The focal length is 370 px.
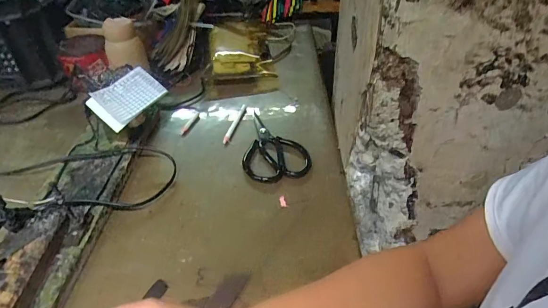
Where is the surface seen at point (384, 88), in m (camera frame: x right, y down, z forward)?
(0.112, -0.066, 0.378)

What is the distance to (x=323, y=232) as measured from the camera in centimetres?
47.4

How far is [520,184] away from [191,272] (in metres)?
0.340

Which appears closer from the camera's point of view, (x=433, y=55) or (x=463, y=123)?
(x=433, y=55)

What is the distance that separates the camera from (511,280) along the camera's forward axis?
0.842ft

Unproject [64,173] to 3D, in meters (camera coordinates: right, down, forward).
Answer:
(-0.309, 0.029, 0.550)

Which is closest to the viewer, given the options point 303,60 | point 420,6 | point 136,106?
point 420,6

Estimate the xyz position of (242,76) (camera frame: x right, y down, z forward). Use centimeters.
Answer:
(-6.6, -16.1, 76.8)

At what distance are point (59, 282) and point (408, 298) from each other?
14.51 inches

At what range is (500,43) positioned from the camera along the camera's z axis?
0.333 meters

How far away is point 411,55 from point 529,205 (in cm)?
16.0

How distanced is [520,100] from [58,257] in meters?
0.529

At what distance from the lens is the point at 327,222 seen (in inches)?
19.22

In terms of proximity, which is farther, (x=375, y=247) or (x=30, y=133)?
(x=30, y=133)

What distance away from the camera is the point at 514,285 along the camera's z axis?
0.823ft

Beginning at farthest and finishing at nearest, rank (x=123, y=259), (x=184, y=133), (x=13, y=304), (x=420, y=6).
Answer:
(x=184, y=133) > (x=123, y=259) > (x=13, y=304) > (x=420, y=6)

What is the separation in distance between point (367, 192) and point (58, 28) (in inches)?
29.13

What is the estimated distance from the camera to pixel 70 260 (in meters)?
0.433

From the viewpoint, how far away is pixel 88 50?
743 mm

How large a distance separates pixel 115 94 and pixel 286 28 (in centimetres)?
60.2

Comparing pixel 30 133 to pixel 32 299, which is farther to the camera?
pixel 30 133

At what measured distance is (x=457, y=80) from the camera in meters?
0.359

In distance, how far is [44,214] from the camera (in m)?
0.452
